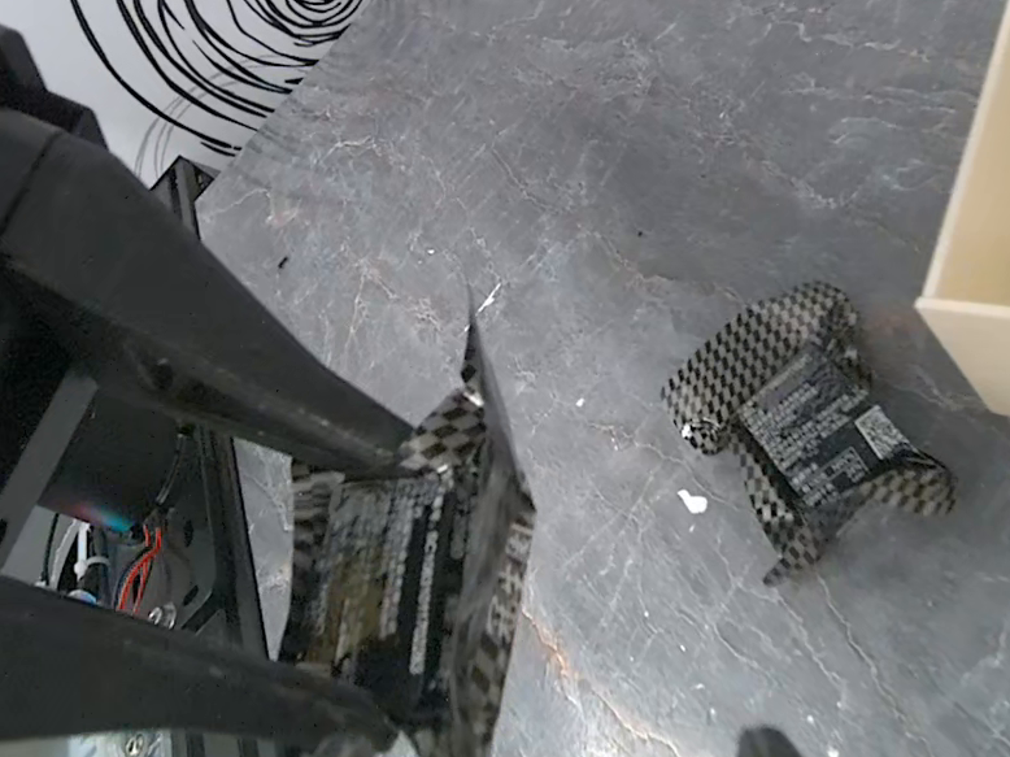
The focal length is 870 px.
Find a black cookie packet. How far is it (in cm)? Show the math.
Pixel: (774, 387)
Endpoints: (737, 316), (850, 516)
Size in the image = √((850 - 737)² + (516 - 316)²) = 230 px
Actual size ≈ 6.9 cm
Distance from the camera = focal length × actual size / size in the image = 870 × 6.9 / 230 = 26.1 cm
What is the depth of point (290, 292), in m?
0.509
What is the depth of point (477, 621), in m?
0.112
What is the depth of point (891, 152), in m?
0.303
